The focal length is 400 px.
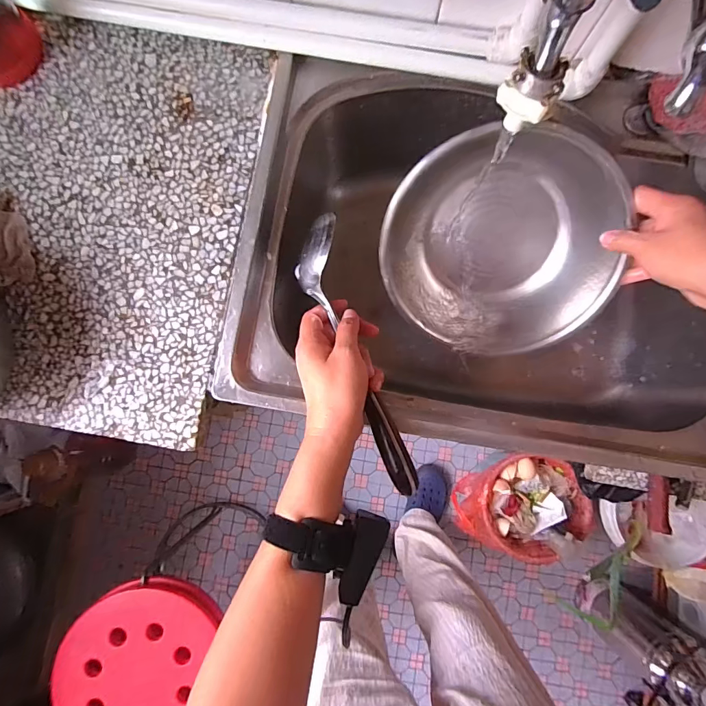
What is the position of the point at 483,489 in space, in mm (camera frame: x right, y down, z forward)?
(315, 328, 956)

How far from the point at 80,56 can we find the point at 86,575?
4.125 feet

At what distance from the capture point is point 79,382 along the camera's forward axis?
41.8 cm

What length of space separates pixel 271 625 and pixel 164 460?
3.466ft

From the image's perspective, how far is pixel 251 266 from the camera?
42.2 centimetres

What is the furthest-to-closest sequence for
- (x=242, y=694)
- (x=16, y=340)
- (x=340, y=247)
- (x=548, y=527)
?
(x=548, y=527)
(x=340, y=247)
(x=16, y=340)
(x=242, y=694)

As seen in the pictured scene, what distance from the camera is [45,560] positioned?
1.063 m

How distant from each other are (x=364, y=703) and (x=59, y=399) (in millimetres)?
552

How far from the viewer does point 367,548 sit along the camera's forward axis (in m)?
0.333

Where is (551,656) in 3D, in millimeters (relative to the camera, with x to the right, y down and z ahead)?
(560, 856, 1119)

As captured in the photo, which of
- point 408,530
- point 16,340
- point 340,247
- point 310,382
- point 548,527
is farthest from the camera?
point 408,530

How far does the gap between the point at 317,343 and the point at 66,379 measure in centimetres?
27.5

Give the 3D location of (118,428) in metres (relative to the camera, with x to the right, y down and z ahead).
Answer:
(-0.245, 0.079, 0.416)

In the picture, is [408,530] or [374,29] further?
[408,530]

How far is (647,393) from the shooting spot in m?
0.524

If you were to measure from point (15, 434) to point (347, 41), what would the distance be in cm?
102.5

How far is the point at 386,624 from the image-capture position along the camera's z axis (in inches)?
44.63

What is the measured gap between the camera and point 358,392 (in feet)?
1.144

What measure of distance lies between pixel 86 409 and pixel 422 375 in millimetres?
423

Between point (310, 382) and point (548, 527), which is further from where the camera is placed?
point (548, 527)

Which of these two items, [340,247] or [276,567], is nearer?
[276,567]

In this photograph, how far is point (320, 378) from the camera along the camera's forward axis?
0.348 metres

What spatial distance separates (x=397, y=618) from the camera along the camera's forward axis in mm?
1145
